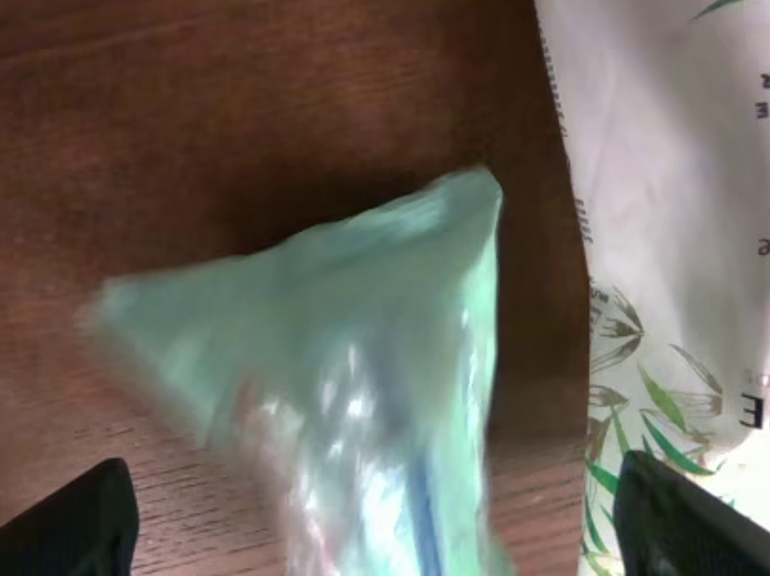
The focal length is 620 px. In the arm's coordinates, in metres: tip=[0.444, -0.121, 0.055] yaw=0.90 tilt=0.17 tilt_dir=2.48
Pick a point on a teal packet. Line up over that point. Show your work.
Teal packet: at (312, 345)
Spot straight below the gripper: (375, 445)
Offset right in the image ≈ -0.012 m
Offset up in the image ≈ 0.015 m
Image right, in the arm's axes = (cos(yaw), sin(yaw)) = (cos(0.90), sin(0.90)) = (0.622, 0.783)
Image up, in the arm's axes = (-sin(yaw), cos(yaw)) = (-0.783, 0.622)
Move = offset right * image right + offset up * image up = -0.012 * (0.622, 0.783) + 0.015 * (-0.783, 0.622) = (-0.019, 0.000) m
Target = tip + move = (0.444, -0.121) + (-0.019, 0.000) = (0.425, -0.121) m
Length of the move = sqrt((-0.019)^2 + 0.000^2) = 0.019 m
Already lined up (within 0.02 m)? 0.019 < 0.02, so yes
